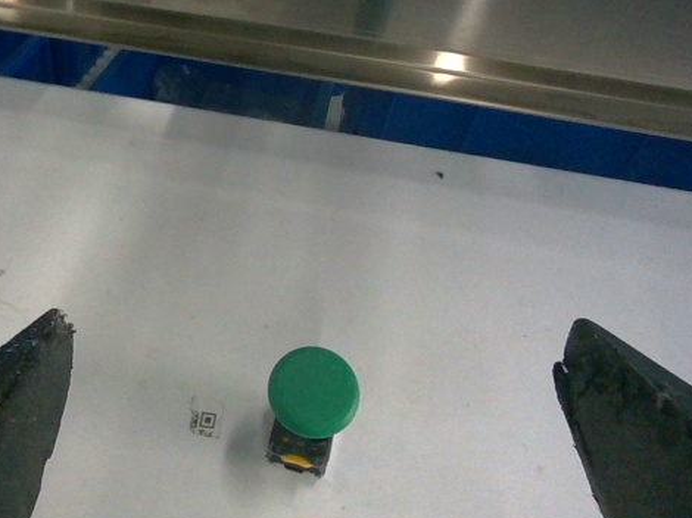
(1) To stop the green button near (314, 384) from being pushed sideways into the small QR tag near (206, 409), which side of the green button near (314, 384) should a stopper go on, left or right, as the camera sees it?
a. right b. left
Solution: b
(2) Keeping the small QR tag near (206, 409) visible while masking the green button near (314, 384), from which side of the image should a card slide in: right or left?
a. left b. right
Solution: b
